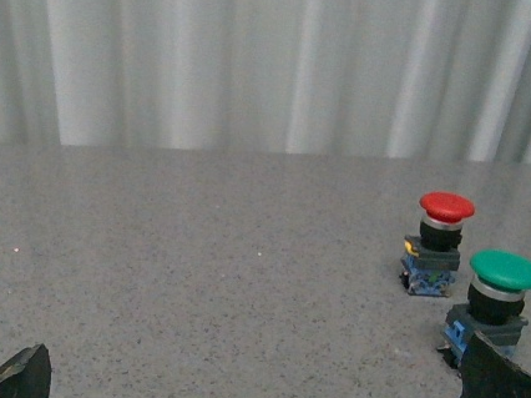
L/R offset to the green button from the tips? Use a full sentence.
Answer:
To line the gripper up with the green button, it needs to move 0.165 m to the right.
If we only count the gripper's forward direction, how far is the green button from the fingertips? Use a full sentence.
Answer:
The fingertips would draw level with the green button after a forward move of 0.161 m.
